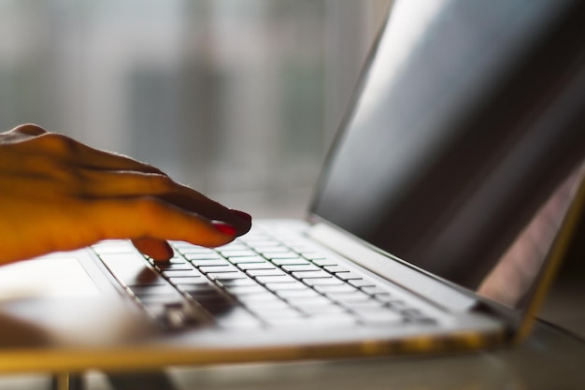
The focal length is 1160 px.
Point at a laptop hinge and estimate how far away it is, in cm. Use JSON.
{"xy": [392, 269], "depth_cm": 61.5}
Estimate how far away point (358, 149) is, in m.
0.74
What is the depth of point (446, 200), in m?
0.61
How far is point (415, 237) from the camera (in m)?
0.62
